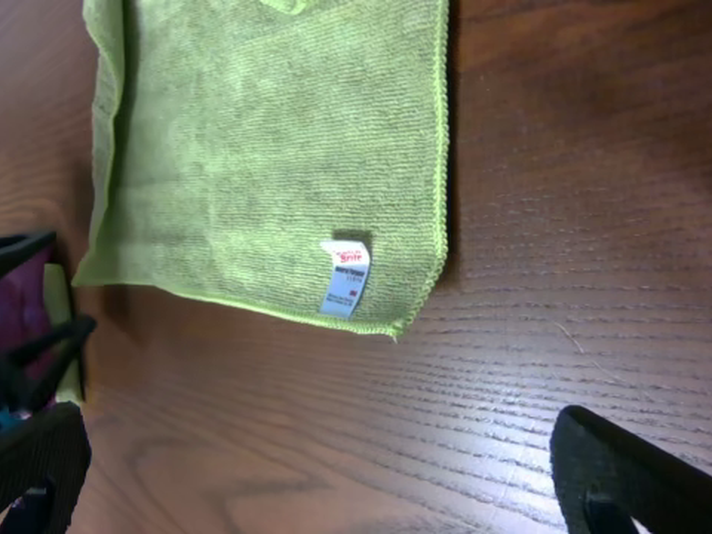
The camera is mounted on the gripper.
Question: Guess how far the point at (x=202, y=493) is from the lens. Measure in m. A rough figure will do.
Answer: About 0.31 m

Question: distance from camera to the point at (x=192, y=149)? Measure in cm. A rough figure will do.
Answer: About 28 cm

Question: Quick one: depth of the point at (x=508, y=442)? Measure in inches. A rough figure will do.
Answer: About 7 in

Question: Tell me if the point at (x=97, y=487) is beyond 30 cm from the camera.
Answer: Yes

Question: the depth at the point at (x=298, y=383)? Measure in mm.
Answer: About 250 mm

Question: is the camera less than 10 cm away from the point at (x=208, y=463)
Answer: No

